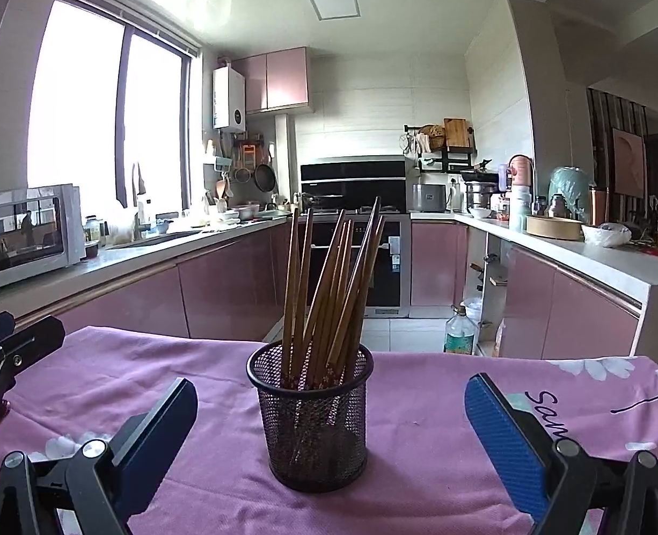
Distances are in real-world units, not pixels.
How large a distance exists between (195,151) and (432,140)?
6.296 ft

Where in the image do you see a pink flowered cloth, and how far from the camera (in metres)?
[381,534], 0.160 metres

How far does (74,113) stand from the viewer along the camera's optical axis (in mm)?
1159

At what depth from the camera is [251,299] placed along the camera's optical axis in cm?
181.7

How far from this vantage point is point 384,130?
2.675 meters

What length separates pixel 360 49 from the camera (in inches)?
96.46

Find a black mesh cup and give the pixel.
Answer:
(311, 427)

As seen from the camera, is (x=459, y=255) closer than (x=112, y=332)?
No

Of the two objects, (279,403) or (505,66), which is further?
(505,66)

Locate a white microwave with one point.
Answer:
(32, 233)

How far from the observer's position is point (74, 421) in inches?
10.00

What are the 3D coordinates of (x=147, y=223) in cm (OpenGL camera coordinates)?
(-95.9, 24.4, -155.2)

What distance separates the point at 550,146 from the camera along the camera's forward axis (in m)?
1.397

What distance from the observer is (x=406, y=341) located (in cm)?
204.9

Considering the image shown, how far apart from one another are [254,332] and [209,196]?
1.100m

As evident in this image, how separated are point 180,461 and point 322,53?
310.7 cm

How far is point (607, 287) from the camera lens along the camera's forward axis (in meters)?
0.527

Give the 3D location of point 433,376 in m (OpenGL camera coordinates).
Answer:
(0.118, -0.122, -0.345)

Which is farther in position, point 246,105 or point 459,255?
point 246,105

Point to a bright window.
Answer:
(101,110)

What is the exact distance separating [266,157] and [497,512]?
9.878 ft
